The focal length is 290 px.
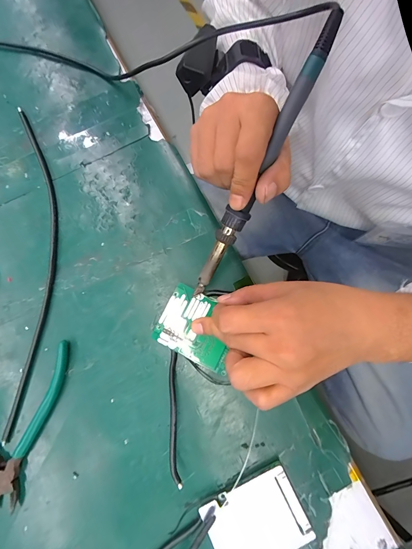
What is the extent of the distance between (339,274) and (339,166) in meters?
0.221

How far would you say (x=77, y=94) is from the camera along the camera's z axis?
12.97 inches

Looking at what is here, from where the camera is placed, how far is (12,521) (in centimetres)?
26.3

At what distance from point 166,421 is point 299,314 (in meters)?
0.165

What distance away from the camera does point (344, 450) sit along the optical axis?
0.857 ft

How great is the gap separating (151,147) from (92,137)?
0.228 ft

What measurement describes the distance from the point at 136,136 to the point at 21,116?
134 millimetres

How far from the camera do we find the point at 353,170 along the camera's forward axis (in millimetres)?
295

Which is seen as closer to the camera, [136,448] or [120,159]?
[136,448]

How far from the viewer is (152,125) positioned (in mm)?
320

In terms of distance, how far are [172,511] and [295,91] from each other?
0.364 metres

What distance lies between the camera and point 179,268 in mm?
294

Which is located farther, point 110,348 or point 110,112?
point 110,112

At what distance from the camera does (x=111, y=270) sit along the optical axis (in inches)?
11.62

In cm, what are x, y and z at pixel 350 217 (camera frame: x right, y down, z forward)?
(19.1, -7.6, 37.6)

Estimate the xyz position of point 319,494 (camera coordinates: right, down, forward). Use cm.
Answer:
(10.0, 19.4, 25.8)

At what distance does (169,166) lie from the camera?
31.0 centimetres

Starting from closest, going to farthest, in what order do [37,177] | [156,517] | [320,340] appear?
[320,340] < [156,517] < [37,177]

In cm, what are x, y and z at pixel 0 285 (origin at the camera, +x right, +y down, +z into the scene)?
(-21.2, 1.0, 29.5)

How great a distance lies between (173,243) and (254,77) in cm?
17.8

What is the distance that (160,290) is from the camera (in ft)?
0.957

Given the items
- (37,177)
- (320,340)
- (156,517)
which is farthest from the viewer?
(37,177)

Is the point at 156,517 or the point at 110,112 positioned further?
the point at 110,112
